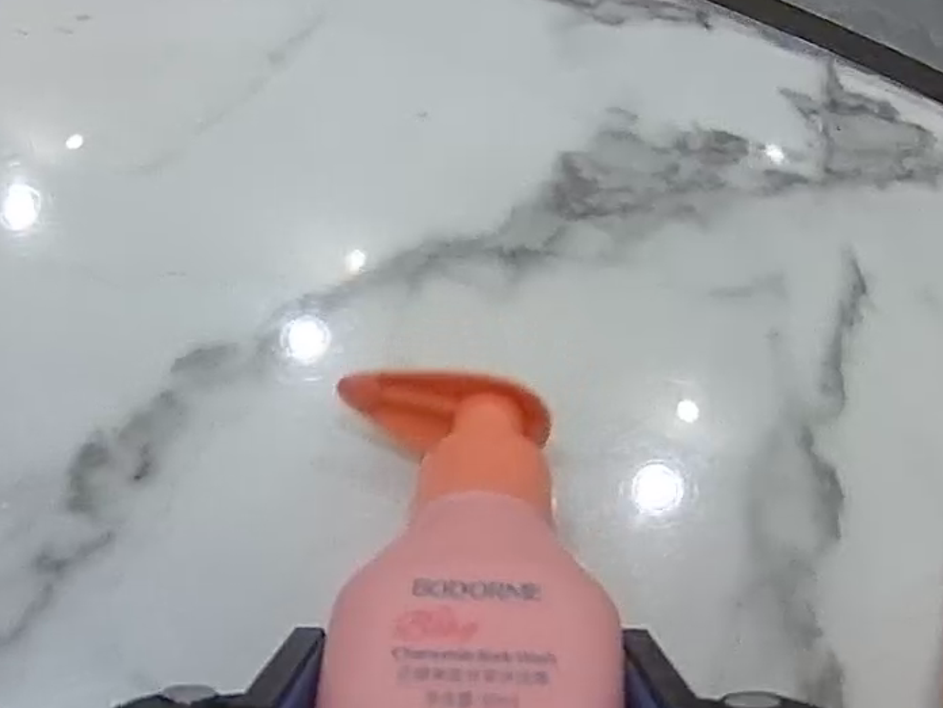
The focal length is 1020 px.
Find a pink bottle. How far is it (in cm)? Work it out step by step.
Position in the image: (470, 696)
Endpoints: (329, 632), (620, 649)
Span in pixels = sqrt((620 - 329)**2 + (649 - 632)**2) = 291 px
Real span ~ 3.5 cm
Depth = focal length * real span / span in pixels = 1020 * 3.5 / 291 = 12.3 cm
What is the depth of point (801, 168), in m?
0.269
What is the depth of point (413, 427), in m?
0.202
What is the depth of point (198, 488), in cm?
20.5
